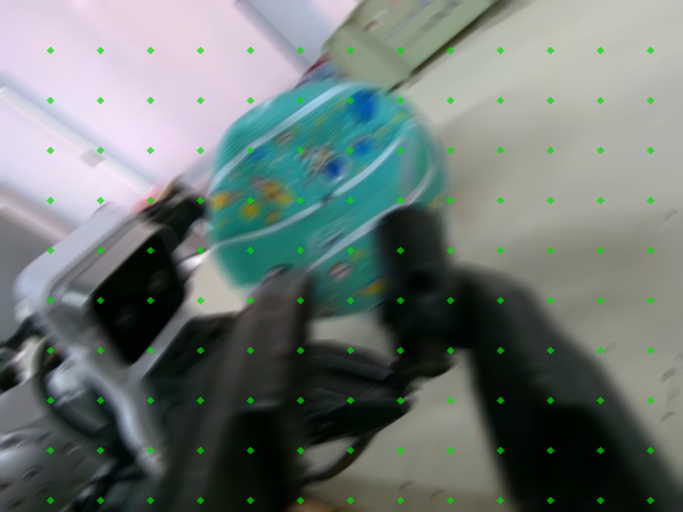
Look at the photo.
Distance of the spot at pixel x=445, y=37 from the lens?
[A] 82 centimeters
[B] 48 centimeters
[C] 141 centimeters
B
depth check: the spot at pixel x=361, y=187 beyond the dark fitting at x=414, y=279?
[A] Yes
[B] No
A
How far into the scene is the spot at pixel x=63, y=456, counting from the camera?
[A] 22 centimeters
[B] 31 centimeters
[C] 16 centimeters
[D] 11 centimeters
A
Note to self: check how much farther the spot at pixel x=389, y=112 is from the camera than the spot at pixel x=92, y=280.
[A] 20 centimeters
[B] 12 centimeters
B
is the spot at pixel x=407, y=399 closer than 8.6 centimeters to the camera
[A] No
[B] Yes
A
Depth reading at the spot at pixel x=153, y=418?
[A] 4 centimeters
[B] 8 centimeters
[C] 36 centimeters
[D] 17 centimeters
D
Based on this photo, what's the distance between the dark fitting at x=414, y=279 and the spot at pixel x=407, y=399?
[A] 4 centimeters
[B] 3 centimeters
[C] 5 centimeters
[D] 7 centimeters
D
